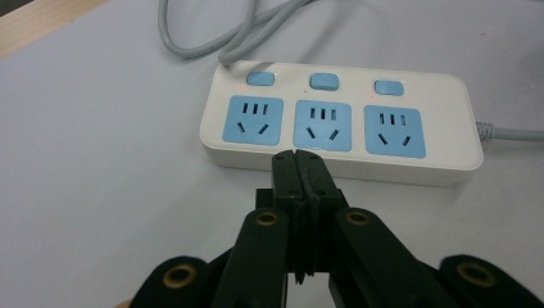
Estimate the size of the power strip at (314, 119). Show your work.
Physical size ≈ 16.7 cm
Edge pixels: (204, 110), (476, 133)
Size in the image = √((476 - 204)² + (133 - 110)²) = 273 px
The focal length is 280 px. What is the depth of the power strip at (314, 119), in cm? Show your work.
Distance from the camera = focal length · physical size / size in the image = 280 · 16.7 / 273 = 17.1 cm
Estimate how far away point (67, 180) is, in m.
0.190
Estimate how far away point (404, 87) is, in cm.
18.2
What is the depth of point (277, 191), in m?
0.084
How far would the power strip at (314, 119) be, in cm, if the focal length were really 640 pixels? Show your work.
Distance from the camera = focal length · physical size / size in the image = 640 · 16.7 / 273 = 39.2 cm
